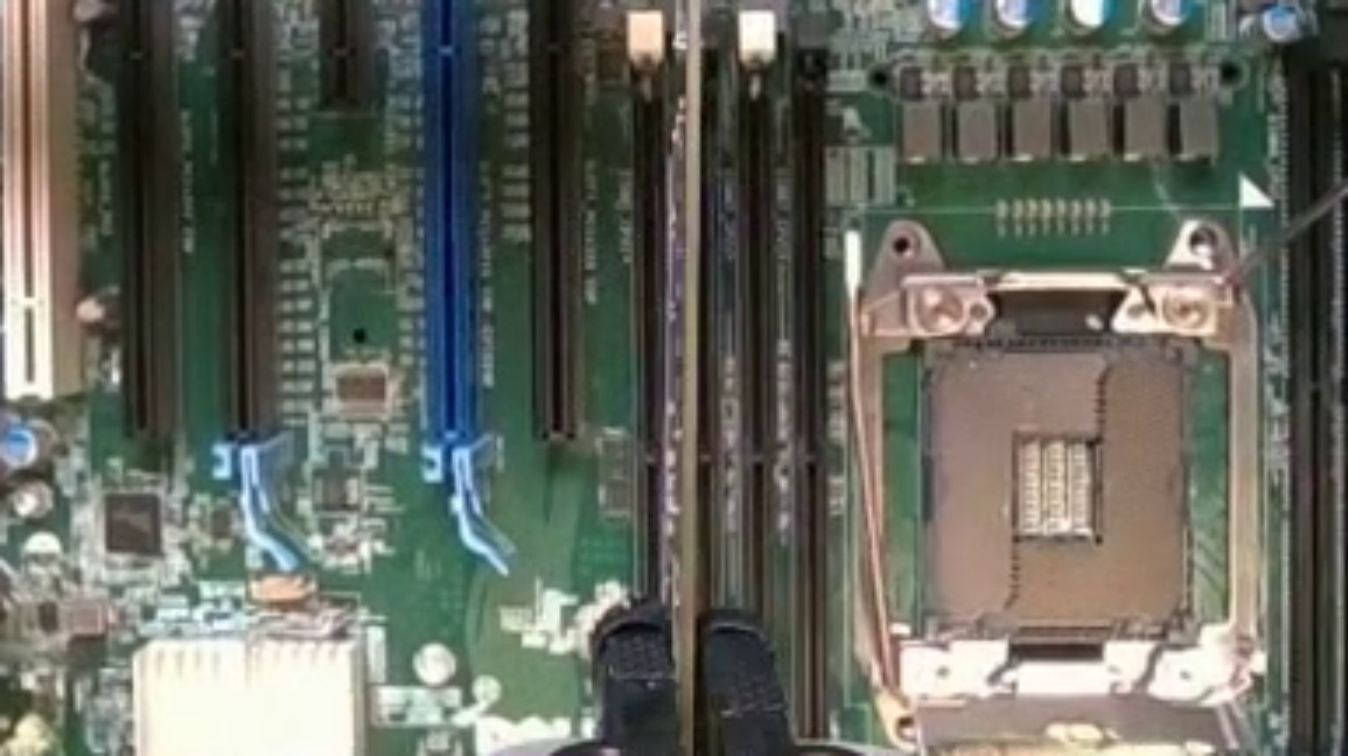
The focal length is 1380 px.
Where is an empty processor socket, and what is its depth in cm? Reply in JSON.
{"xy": [1052, 449], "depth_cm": 26.4}
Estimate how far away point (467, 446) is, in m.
0.262
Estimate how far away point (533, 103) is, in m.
0.267
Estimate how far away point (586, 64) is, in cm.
27.0
